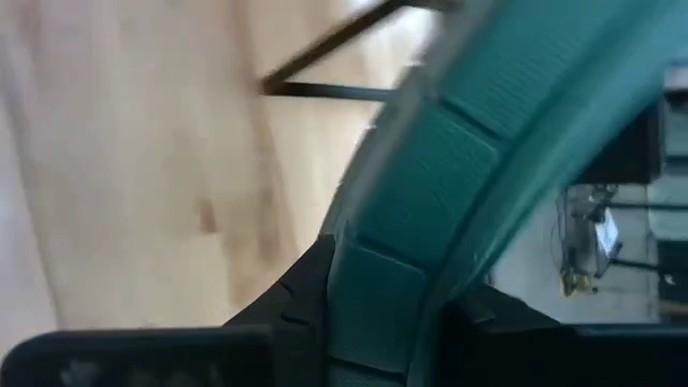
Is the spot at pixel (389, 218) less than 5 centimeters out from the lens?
no

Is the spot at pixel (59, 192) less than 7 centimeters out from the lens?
no

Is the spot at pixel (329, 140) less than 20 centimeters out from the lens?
no

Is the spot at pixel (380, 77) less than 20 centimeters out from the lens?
no

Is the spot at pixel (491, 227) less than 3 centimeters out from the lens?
no

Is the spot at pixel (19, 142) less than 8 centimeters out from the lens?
no

